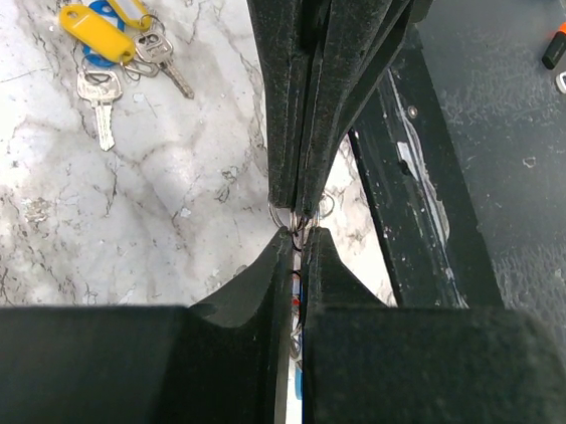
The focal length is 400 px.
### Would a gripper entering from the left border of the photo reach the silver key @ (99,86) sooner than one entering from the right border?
yes

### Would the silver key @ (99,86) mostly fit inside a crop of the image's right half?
no

